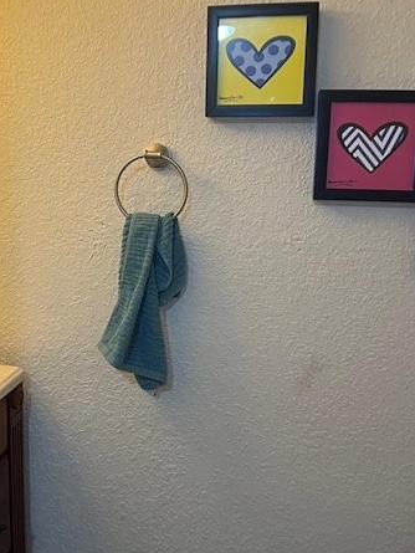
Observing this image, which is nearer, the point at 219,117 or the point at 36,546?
the point at 219,117

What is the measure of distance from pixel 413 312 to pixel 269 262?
12.9 inches

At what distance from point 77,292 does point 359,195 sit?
0.68m

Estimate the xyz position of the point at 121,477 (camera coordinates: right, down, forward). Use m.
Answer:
(-0.23, 0.52, 1.44)

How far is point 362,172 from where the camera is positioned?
1.23 m

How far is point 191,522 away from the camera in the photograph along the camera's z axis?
1.44 meters

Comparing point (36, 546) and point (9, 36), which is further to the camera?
point (36, 546)

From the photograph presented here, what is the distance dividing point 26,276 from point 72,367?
0.26 meters

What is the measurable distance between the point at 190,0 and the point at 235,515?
1218 millimetres

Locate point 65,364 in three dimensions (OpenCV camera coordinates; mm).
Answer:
(-366, 226, 1396)

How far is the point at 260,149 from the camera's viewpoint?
1.26 metres

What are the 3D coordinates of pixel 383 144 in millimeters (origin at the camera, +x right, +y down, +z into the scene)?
(357, -273, 1215)

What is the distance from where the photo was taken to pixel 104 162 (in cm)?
129

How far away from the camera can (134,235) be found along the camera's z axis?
1267 millimetres

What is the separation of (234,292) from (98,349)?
364 millimetres

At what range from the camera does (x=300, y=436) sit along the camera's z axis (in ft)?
4.49

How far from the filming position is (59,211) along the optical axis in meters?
1.32

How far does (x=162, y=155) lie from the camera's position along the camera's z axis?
4.13 ft

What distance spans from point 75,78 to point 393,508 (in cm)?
125

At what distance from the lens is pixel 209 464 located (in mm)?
1403
